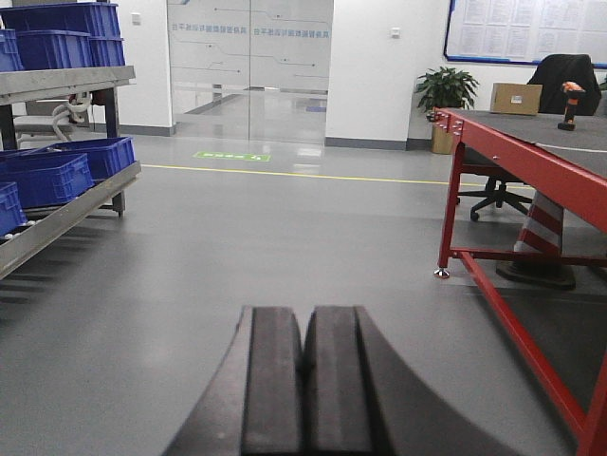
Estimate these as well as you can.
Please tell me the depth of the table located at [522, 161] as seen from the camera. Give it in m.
1.47
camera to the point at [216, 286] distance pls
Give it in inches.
83
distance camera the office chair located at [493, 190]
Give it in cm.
331
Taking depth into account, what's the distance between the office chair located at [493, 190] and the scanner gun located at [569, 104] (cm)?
147
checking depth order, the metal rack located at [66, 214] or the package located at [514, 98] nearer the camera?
metal rack
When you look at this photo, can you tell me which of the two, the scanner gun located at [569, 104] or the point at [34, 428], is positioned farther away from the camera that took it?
scanner gun located at [569, 104]
